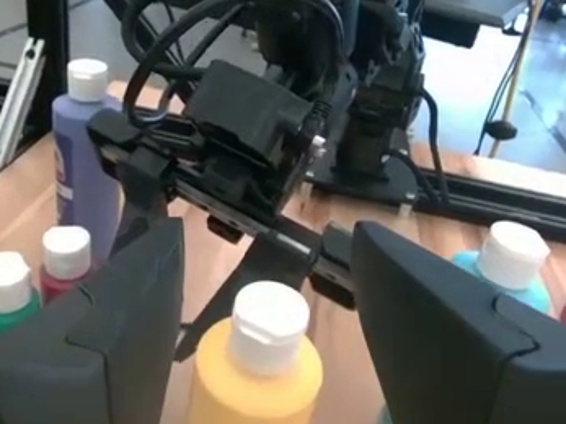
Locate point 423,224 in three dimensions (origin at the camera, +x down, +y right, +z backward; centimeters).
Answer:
(1.2, 14.4, -57.2)

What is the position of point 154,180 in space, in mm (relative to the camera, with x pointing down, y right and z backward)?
(-17, -70, -282)

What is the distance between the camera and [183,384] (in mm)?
351

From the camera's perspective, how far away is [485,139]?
122.9cm

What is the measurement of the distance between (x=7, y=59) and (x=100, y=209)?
2.893m

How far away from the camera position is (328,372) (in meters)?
0.385

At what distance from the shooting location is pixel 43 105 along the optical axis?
1.865 ft

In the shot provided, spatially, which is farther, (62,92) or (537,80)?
(537,80)

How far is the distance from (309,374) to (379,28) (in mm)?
222

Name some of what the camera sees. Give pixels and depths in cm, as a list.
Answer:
- yellow bottle (256,379): 19.3 cm

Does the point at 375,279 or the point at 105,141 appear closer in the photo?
the point at 375,279

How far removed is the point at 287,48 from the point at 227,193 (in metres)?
0.085

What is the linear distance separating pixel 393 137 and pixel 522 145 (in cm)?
271.3

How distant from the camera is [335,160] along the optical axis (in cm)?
59.5

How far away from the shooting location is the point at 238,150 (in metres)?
0.273

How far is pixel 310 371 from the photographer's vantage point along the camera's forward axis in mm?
203

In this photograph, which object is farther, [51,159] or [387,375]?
[51,159]

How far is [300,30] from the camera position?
0.270 m
